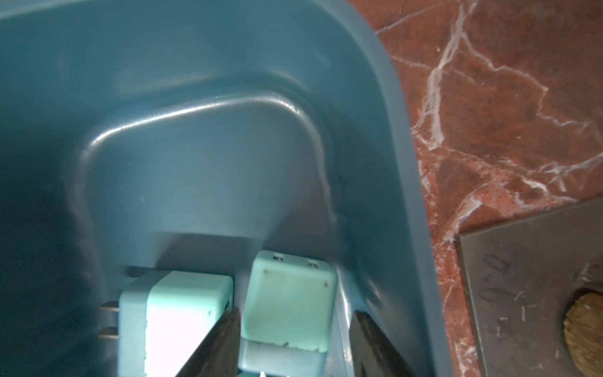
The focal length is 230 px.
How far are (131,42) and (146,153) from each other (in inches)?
2.30

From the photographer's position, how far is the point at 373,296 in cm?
11.0

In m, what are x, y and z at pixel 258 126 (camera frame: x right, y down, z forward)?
(-0.023, -0.031, 0.124)

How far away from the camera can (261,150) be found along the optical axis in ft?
0.409

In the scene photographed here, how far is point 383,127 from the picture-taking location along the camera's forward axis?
0.070 meters

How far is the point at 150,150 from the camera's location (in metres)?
0.121

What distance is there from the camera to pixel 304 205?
12.7 centimetres

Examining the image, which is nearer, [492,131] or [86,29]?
[86,29]

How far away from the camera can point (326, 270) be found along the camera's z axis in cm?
10.8

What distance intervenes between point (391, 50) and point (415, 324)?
0.127 meters

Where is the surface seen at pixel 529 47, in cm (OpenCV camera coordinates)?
(13.0, -7.5, 13.7)

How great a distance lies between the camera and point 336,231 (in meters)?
0.128

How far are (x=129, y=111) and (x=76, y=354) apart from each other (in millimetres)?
115

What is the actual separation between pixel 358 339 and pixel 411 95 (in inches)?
4.69

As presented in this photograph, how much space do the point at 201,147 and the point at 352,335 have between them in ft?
0.363

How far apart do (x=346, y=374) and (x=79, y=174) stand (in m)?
0.176

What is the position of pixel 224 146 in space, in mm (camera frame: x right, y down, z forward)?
(-41, -21, 123)

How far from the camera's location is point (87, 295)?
118 millimetres

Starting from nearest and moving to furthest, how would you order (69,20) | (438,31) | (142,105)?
(69,20), (142,105), (438,31)

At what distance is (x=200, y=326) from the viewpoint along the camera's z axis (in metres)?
0.102

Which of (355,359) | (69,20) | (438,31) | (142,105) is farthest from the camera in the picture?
(438,31)

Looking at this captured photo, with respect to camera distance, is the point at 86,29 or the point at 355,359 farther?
the point at 355,359

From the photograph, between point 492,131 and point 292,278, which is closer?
point 292,278
